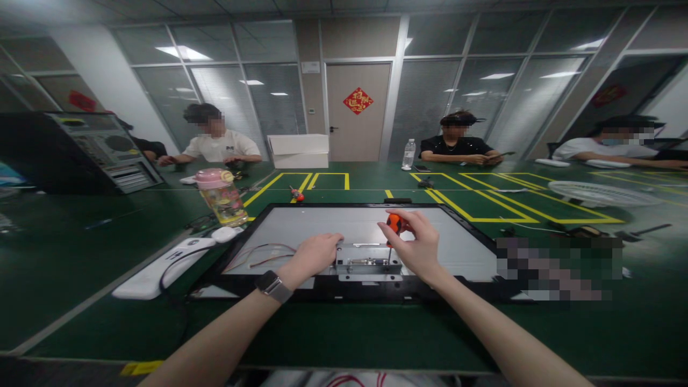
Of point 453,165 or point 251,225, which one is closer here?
point 251,225

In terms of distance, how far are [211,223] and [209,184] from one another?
0.202 m

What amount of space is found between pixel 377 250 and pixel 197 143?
1.977m

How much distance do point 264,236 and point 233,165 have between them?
101.4cm

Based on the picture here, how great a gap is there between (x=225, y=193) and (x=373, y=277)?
446mm

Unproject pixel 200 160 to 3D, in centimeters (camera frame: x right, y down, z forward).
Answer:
(-131.2, -33.6, 155.8)

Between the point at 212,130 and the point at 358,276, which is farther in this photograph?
the point at 212,130

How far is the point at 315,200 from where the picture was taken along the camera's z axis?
0.633m

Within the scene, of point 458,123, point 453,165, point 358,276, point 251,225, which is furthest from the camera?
point 458,123

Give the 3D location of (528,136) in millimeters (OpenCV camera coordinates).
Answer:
(3913, -1370, 3398)

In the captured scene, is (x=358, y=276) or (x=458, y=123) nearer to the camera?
(x=358, y=276)

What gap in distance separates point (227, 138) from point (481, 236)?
6.190ft

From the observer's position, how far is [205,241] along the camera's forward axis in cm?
40.3

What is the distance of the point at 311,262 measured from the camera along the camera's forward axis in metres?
0.290

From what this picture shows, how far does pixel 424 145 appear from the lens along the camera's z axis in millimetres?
1550

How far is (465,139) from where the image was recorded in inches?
57.80

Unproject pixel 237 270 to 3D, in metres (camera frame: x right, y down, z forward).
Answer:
(-0.202, 0.221, 0.328)

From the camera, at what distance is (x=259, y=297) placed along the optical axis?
24.0cm

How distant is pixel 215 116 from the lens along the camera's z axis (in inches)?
51.04

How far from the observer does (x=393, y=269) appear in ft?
1.044

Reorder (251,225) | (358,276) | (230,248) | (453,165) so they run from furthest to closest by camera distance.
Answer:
(453,165) > (251,225) > (230,248) > (358,276)

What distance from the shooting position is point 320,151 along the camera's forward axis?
103.9 cm

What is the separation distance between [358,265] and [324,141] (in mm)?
945
